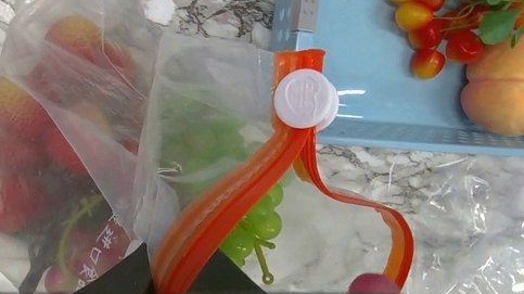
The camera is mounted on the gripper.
Width of the green leaf located at [497, 25] please.
[1] 2.4 cm
[2] 22.7 cm
[3] 10.7 cm
[4] 5.1 cm
Answer: [1] 2.4 cm
